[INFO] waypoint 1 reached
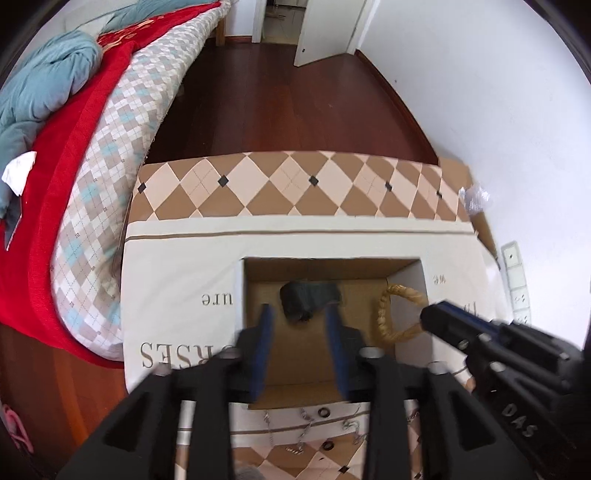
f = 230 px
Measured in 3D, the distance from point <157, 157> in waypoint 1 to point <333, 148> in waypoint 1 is 0.789 m.
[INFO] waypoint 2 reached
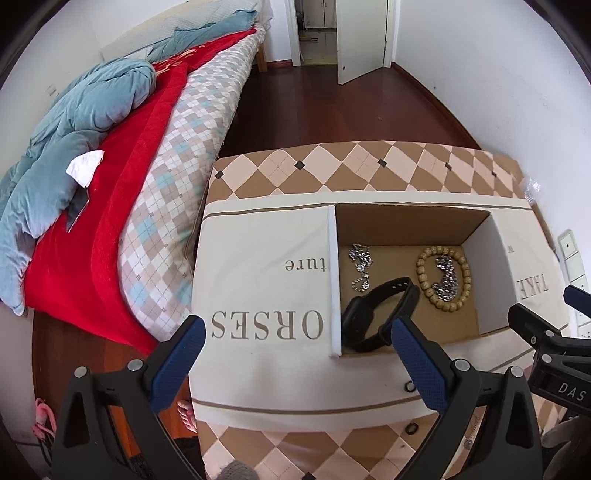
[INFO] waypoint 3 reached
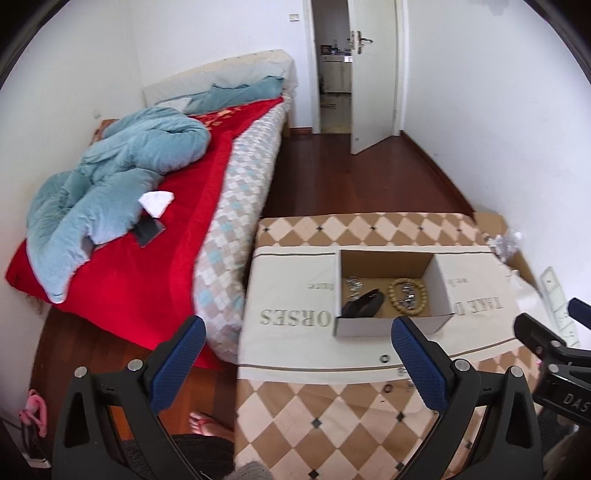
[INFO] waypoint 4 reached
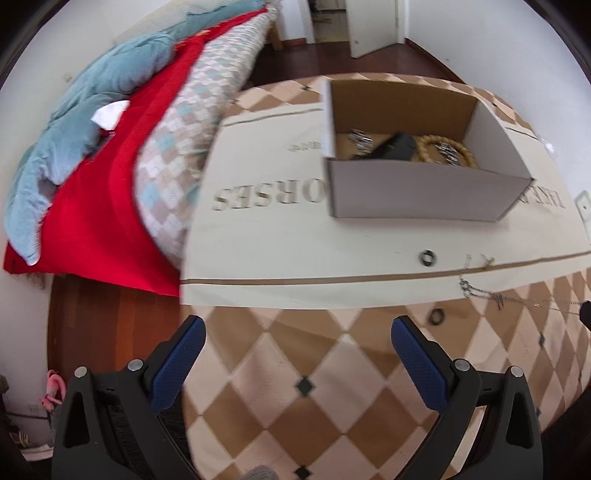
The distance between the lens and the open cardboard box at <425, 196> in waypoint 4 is 0.150 m.
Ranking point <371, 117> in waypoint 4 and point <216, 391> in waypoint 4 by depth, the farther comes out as point <371, 117> in waypoint 4.
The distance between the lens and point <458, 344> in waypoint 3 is 0.292 m.
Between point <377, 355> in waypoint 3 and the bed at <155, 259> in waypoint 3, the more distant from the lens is the bed at <155, 259> in waypoint 3.
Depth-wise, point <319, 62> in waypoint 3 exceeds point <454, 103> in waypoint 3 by 2.460 m.
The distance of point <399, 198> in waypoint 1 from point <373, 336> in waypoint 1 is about 0.210 m.
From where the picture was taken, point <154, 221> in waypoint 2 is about 0.271 m away.
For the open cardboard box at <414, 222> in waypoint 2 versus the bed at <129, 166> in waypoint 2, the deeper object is the bed.
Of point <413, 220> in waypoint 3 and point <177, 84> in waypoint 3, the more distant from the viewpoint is point <177, 84> in waypoint 3.
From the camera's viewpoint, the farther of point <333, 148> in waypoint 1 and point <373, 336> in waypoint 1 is point <333, 148> in waypoint 1.
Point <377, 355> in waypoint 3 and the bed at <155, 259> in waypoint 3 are 0.449 m apart.
